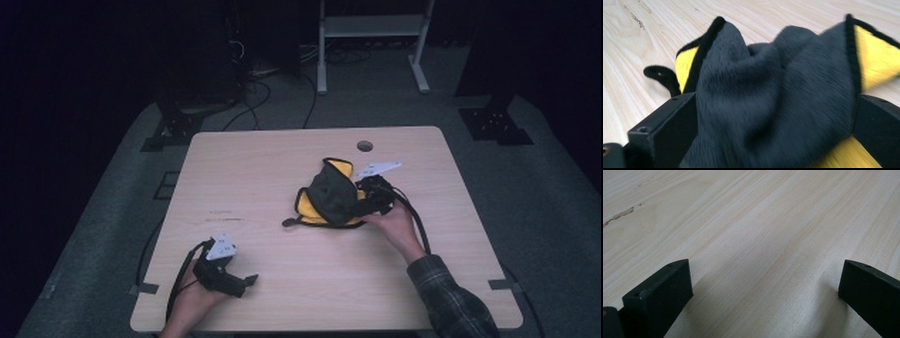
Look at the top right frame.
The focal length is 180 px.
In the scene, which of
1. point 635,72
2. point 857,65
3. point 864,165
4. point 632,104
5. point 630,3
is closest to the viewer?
point 864,165

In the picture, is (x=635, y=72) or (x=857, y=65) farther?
(x=635, y=72)

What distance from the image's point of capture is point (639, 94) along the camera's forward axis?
204 millimetres

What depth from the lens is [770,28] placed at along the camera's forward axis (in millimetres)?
247

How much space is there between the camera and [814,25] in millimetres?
240

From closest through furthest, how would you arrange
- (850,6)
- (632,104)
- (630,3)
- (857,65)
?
(857,65) → (632,104) → (850,6) → (630,3)

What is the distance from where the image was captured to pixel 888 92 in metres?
0.17

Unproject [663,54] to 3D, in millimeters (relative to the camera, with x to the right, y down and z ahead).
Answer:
(-114, -38, 239)

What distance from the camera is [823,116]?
12.8cm

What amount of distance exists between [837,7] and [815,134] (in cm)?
20.7

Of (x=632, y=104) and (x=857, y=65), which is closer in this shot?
(x=857, y=65)

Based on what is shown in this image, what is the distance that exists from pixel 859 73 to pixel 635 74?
24.3cm

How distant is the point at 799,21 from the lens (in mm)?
249

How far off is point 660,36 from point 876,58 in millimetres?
268

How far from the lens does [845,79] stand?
14.7cm

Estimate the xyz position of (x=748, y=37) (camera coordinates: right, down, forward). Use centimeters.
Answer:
(-0.3, -6.1, 24.0)

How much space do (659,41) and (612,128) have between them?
12.7 cm

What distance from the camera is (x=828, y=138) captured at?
129 millimetres

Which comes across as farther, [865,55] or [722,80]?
[865,55]

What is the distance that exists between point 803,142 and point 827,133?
0.02 metres

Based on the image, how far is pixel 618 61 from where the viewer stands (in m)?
0.24

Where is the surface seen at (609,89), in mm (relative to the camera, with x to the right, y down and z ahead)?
(-164, 6, 214)

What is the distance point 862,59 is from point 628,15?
0.35 m
